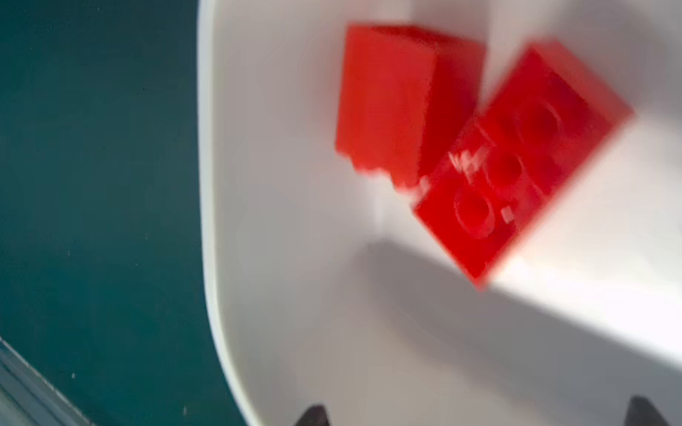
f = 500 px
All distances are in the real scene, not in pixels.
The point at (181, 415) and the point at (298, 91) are 27.3 centimeters apart.
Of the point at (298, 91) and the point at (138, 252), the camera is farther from the point at (138, 252).
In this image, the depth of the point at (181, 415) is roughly 36.3 centimeters.
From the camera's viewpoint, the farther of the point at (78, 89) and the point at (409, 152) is the point at (78, 89).
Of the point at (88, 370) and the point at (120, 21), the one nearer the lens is the point at (120, 21).
